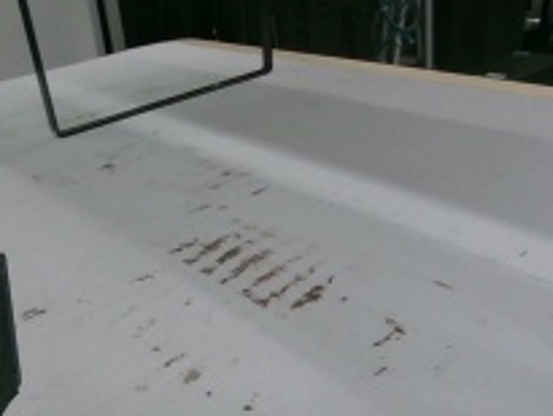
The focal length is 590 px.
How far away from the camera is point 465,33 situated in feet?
7.85

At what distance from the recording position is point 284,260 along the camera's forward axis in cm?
23.6

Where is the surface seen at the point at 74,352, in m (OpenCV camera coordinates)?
(-0.068, 0.049, 0.191)

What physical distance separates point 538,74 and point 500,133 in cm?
146.9

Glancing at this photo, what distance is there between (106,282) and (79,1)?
6.340 feet

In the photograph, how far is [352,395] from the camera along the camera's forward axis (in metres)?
0.17

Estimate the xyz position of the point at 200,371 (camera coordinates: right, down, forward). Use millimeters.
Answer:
(-24, 51, 179)

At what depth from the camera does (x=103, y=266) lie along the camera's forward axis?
241 mm

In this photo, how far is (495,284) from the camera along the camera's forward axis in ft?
0.69

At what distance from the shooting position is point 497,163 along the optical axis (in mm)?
306

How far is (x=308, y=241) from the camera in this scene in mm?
248

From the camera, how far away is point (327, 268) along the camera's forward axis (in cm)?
22.8

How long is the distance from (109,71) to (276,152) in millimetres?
304

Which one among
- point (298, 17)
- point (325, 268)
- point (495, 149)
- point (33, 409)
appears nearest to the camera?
point (33, 409)

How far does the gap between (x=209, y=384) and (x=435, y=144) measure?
0.701ft

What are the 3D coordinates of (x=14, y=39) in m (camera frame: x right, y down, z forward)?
(-0.827, -0.531, 1.826)

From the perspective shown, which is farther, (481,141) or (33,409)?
(481,141)

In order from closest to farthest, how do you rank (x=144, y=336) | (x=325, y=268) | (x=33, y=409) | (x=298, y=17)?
1. (x=33, y=409)
2. (x=144, y=336)
3. (x=325, y=268)
4. (x=298, y=17)

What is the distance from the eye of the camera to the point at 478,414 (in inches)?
6.21

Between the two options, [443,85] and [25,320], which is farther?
[443,85]

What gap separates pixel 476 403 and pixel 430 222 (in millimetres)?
105

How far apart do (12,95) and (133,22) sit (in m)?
1.65

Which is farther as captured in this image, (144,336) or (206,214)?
(206,214)
